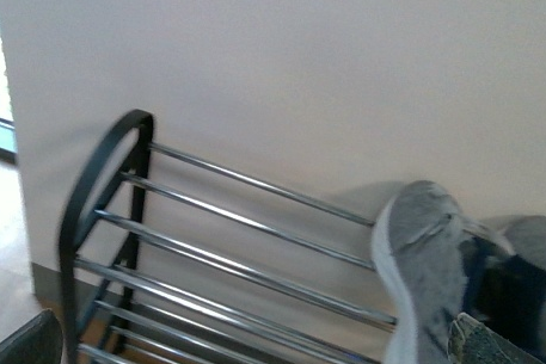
**Question:** can u tell if the grey sneaker at pixel column 539, row 238 is left or right of gripper
Answer in JSON.
**Answer:** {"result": "right"}

**Question:** fingertips to the grey sneaker at pixel column 539, row 238, forward component along the gripper's pointing direction only (cm)? Answer in JSON.
**Answer:** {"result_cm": 28.2}

